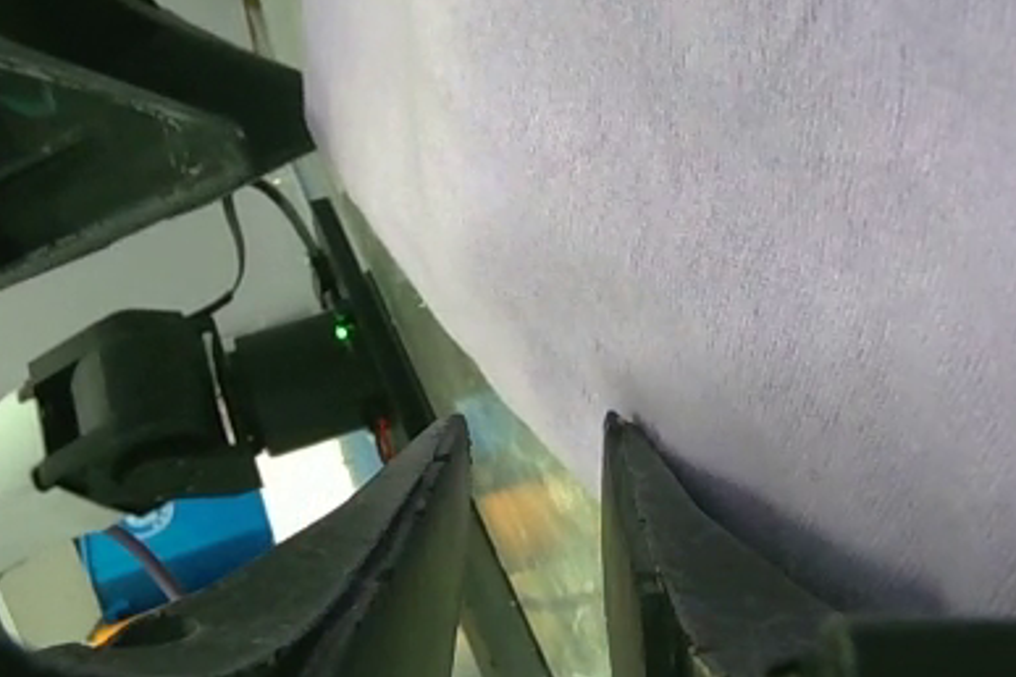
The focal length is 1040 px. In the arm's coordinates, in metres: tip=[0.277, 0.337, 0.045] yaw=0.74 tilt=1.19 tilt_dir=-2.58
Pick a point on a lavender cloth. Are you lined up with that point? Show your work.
Lavender cloth: pixel (859, 85)
Going straight down, the gripper lands at: (588, 426)
Error right in the image ~ 0.040 m
Error up in the image ~ 0.073 m
Image right, in the arm's axes = (cos(yaw), sin(yaw)) = (cos(0.74), sin(0.74)) = (0.738, 0.674)
Image up, in the arm's axes = (-sin(yaw), cos(yaw)) = (-0.674, 0.738)
Move = error right * image right + error up * image up = 0.040 * (0.738, 0.674) + 0.073 * (-0.674, 0.738) = (-0.020, 0.081) m
Goal = tip + move = (0.277, 0.337) + (-0.020, 0.081) = (0.257, 0.418) m
Length of the move = sqrt((-0.020)**2 + 0.081**2) = 0.083 m
Lined up (within 0.02 m)? 0.083 >= 0.02, so no
